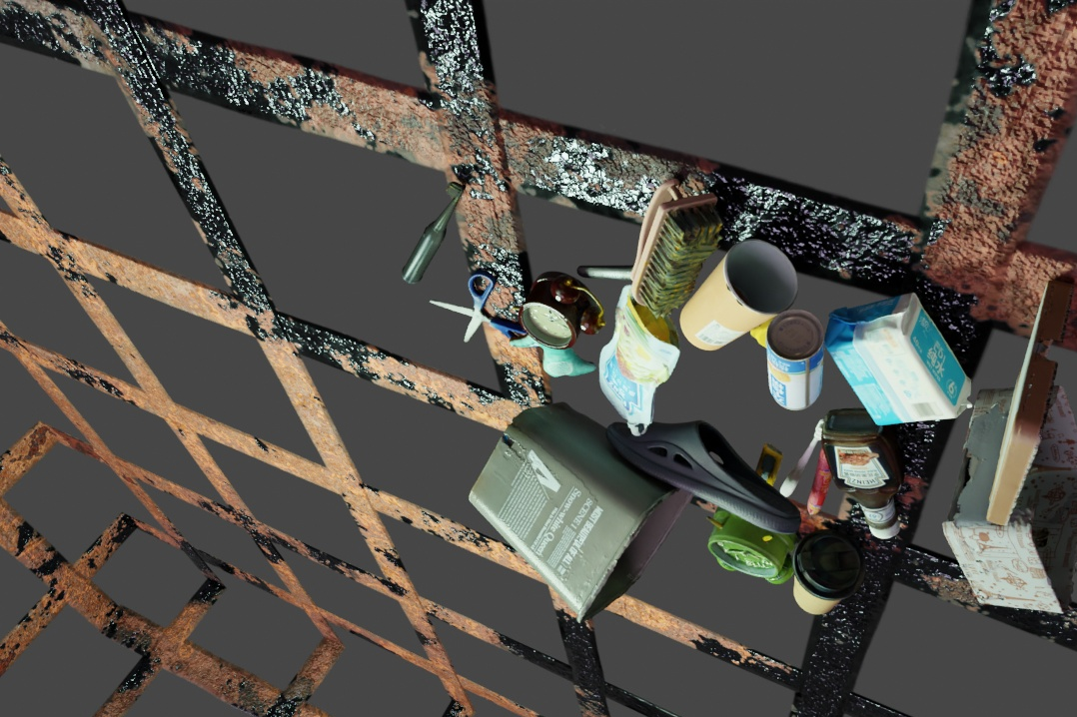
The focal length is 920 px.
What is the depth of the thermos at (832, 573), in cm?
120.5
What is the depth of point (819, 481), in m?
1.094
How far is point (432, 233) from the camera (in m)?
1.069
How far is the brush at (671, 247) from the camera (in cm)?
89.8
